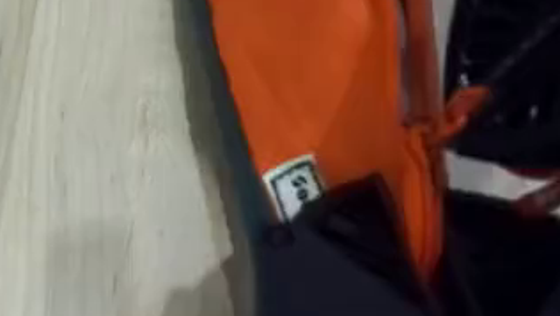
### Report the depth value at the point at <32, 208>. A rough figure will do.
~245 mm

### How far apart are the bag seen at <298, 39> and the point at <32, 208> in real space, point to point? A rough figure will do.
~125 mm

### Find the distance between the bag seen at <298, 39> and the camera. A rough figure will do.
~197 mm

